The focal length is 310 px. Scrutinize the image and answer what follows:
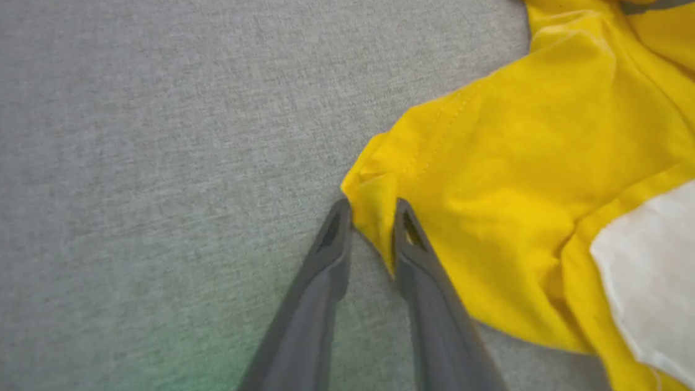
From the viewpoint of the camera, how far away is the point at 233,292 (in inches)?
3.40

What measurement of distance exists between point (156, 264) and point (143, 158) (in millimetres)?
35

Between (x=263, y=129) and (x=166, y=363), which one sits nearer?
(x=166, y=363)

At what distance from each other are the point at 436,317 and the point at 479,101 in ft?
0.25

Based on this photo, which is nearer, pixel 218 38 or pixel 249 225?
pixel 249 225

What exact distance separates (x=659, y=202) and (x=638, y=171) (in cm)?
1.3

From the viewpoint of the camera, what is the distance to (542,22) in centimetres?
12.5

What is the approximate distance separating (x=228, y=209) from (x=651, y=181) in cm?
14.5

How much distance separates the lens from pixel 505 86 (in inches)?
4.06

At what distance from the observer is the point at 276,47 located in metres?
0.12

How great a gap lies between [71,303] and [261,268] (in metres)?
0.05

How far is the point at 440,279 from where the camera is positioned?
71 mm

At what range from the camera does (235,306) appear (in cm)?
8.5

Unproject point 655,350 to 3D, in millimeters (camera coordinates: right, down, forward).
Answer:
(88, 44, 79)

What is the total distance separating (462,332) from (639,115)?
115mm

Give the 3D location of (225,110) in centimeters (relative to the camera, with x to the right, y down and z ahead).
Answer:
(-4.2, -2.9, 10.5)

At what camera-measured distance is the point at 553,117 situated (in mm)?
102

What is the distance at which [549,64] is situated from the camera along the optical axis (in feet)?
0.34

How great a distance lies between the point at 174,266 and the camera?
0.287ft

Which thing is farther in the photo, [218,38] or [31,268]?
[218,38]

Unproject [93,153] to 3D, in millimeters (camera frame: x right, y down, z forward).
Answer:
(-81, -14, 97)
